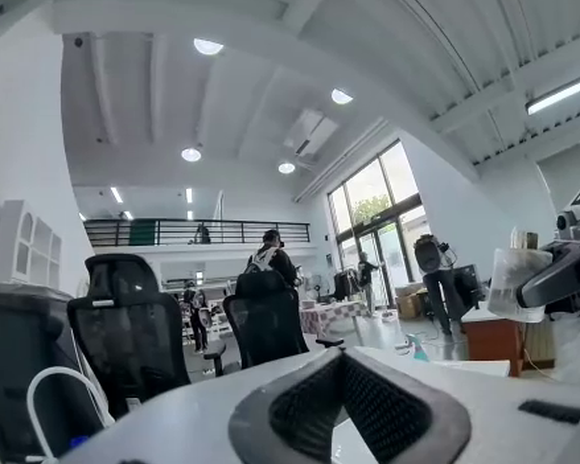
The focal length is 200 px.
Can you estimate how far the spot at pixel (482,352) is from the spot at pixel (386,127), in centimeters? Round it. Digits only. 518
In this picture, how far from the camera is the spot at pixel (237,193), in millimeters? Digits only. 6859
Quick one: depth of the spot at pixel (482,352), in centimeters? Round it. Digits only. 95
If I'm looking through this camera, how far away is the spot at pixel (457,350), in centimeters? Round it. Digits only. 155
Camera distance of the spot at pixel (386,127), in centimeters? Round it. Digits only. 445
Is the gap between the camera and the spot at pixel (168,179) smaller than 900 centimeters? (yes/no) Yes
